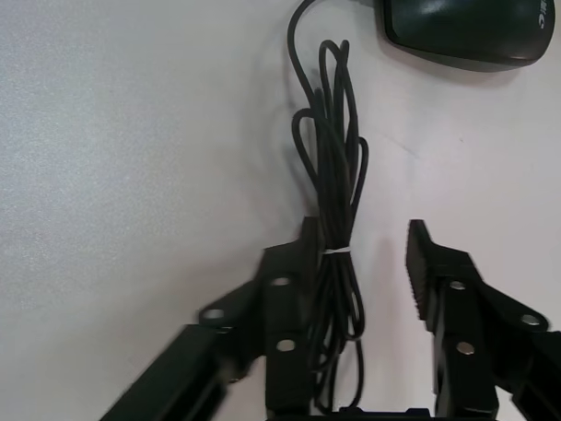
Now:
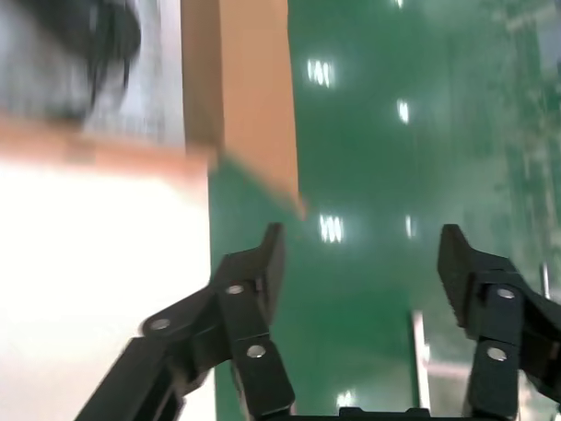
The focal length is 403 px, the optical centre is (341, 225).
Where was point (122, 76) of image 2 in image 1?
out of view
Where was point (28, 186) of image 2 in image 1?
out of view
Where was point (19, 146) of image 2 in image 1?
out of view
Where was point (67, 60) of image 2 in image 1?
out of view
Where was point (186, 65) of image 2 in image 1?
out of view
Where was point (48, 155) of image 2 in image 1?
out of view
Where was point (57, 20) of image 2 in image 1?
out of view
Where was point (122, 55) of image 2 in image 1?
out of view
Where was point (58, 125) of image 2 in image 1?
out of view
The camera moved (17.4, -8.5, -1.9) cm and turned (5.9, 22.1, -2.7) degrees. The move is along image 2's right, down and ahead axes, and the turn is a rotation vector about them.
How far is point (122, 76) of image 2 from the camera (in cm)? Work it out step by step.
In image 1: out of view, so can't triangulate
Depth by eye ≈ 30.4 cm
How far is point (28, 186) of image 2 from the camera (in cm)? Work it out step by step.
In image 1: out of view, so can't triangulate
Depth by eye ≈ 26.3 cm
